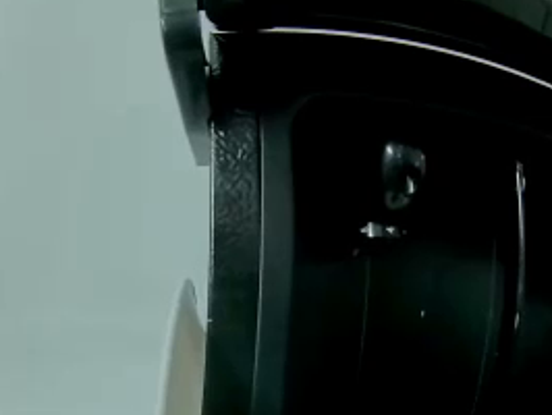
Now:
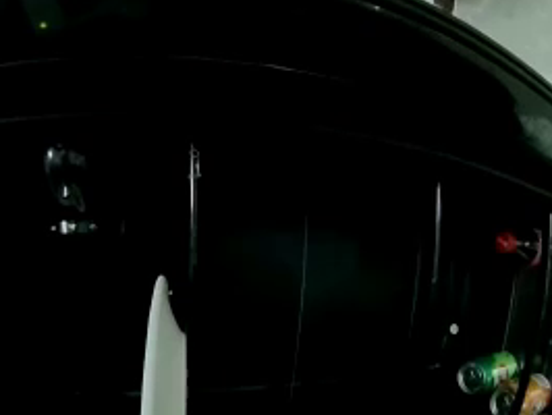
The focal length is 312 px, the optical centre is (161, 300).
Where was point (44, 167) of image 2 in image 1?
[383, 162]
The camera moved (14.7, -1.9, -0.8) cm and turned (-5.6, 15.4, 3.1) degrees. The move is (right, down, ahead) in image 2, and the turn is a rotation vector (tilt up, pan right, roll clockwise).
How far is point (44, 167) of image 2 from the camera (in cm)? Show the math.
Same point in image 1: (383, 162)
Lens distortion: too large to triangulate
Depth ≈ 17.2 cm
